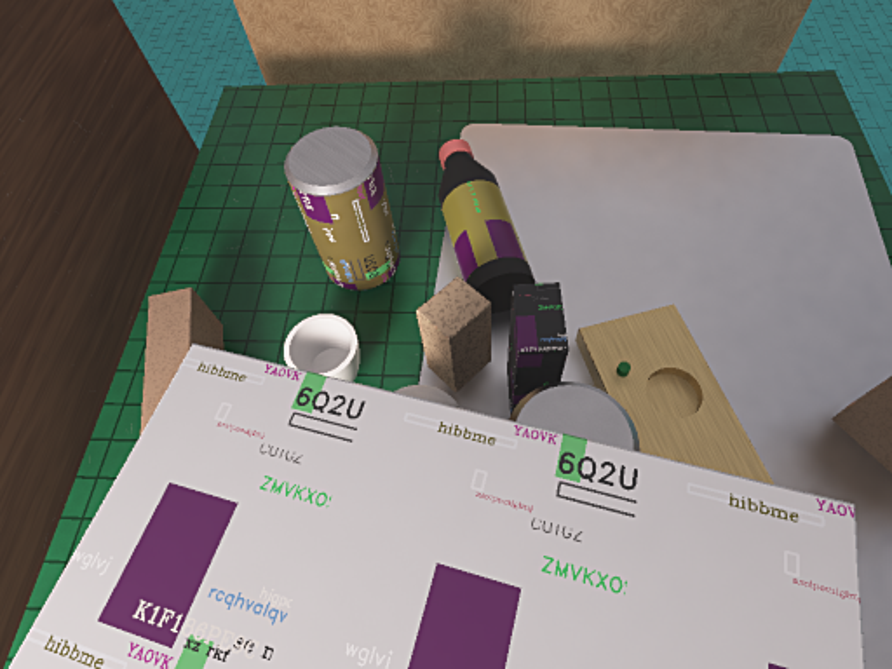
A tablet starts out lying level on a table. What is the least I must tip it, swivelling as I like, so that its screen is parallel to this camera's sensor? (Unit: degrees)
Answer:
30
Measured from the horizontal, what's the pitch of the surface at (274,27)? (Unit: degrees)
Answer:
90
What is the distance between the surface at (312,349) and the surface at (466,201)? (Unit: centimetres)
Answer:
17.0
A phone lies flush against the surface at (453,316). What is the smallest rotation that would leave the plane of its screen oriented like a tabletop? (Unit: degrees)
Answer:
0
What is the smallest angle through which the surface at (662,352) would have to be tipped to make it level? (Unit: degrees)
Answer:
0
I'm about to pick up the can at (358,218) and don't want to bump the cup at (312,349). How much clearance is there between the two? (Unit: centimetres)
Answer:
4.7
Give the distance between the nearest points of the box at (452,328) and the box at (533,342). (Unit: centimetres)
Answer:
1.4
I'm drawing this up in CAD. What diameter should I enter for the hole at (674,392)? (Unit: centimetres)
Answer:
3.9
